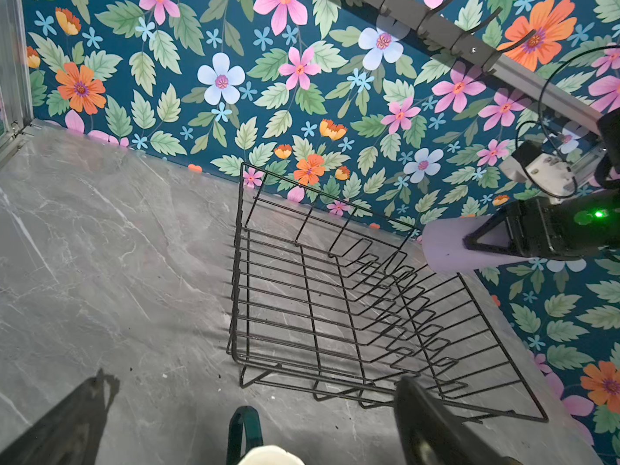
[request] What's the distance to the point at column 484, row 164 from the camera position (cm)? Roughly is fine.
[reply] 80 centimeters.
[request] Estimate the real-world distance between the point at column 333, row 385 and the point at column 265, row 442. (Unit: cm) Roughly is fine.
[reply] 14 centimeters.
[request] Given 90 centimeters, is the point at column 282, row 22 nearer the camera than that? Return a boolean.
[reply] True
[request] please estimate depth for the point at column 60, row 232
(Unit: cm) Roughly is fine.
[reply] 36 centimeters.
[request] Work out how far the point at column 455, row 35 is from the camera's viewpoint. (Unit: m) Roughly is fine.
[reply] 0.54 meters.
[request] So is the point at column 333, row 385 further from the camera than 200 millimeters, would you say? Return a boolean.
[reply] True
